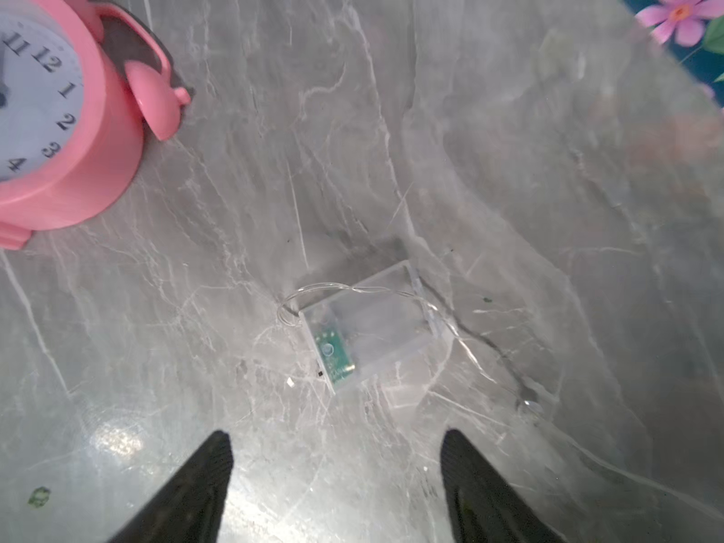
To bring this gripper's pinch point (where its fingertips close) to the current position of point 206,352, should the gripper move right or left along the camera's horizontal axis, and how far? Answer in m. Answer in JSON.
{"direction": "left", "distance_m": 0.086}

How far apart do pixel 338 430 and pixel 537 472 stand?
0.152m

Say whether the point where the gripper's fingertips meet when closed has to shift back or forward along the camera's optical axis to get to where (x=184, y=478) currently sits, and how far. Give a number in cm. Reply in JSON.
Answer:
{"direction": "back", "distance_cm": 2.9}

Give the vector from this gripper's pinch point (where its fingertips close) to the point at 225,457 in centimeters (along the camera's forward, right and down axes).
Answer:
(-1.7, -3.0, -0.5)

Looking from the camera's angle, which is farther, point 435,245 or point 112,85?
point 435,245

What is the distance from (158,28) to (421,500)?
325mm

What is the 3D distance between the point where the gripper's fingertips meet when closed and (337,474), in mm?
117

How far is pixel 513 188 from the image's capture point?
9.36 inches

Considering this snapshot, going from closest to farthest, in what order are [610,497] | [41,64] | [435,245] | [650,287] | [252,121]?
[41,64]
[252,121]
[435,245]
[610,497]
[650,287]

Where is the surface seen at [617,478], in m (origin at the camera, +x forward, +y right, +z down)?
(0.246, 0.195, 0.149)

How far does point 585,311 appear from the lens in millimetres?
248

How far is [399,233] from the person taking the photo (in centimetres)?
21.0

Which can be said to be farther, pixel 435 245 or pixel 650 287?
pixel 650 287

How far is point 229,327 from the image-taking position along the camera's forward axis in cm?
17.7

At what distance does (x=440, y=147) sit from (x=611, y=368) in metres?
0.210

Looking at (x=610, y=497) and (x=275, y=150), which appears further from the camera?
(x=610, y=497)

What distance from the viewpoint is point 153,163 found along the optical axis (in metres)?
0.172

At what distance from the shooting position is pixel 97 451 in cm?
15.5

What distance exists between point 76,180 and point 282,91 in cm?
12.4

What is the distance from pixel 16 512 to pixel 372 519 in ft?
0.639

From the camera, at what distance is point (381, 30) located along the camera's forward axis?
0.217 m

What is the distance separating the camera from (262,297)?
0.183 metres

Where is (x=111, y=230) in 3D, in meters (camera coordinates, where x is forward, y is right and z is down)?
(0.164, -0.143, -0.022)

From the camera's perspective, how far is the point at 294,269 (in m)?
0.190

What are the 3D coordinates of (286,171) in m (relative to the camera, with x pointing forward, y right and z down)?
(0.192, -0.049, -0.060)

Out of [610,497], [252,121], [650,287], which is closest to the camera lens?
[252,121]

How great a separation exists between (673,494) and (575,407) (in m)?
0.115
